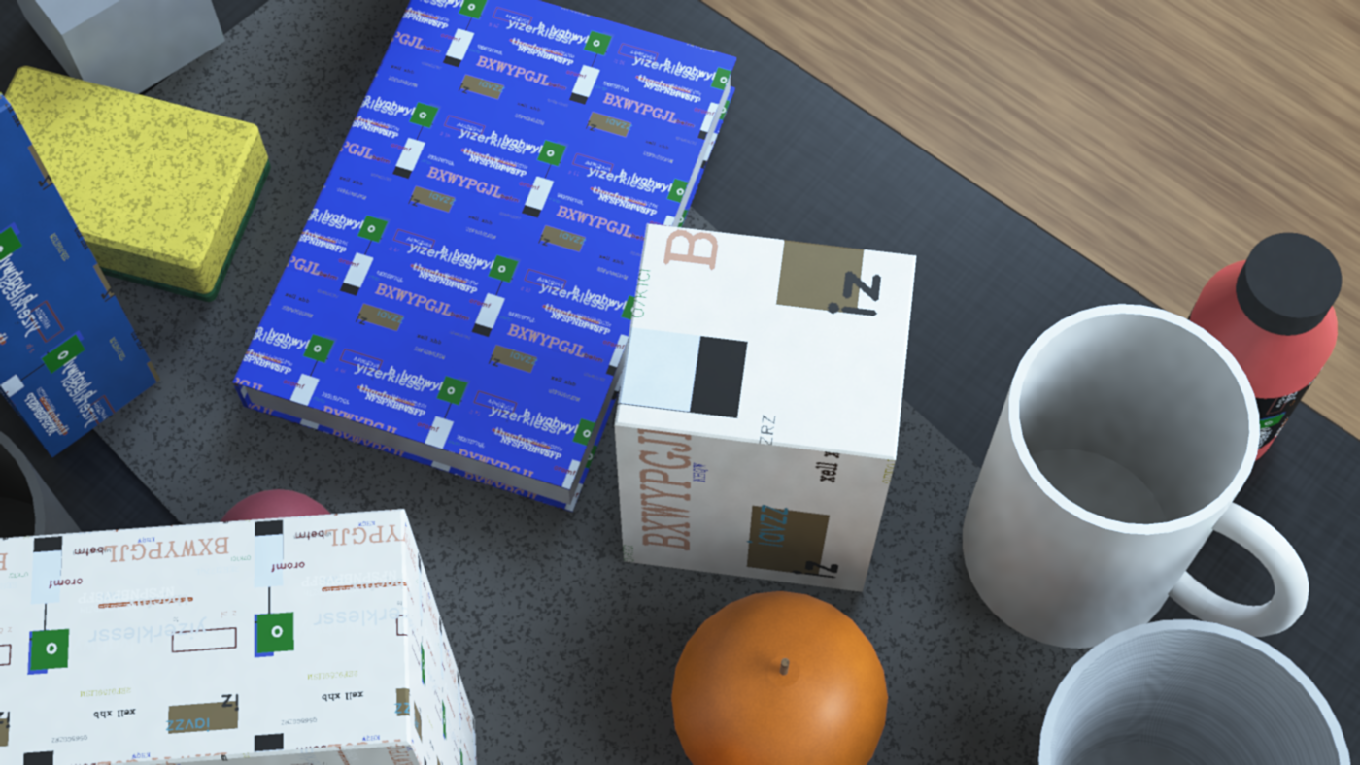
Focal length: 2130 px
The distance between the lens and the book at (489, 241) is 30.1 inches.
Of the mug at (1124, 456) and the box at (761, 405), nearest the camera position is the box.
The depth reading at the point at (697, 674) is 26.3 inches.
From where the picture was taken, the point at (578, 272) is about 29.9 inches away.
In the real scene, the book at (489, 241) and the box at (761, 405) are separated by 6.9 inches, point to point.
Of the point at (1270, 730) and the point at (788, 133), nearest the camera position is the point at (1270, 730).
